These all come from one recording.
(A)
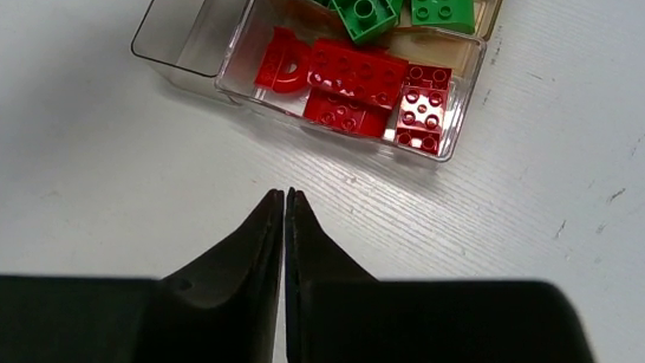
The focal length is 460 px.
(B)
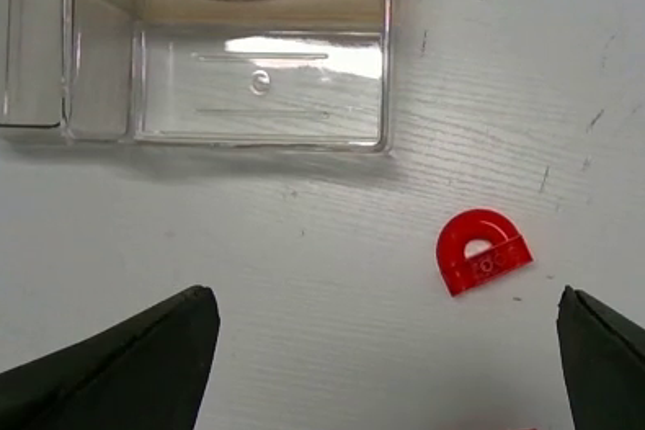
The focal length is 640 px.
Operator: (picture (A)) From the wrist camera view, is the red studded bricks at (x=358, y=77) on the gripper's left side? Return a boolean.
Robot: false
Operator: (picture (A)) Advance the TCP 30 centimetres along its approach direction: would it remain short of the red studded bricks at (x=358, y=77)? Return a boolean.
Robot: false
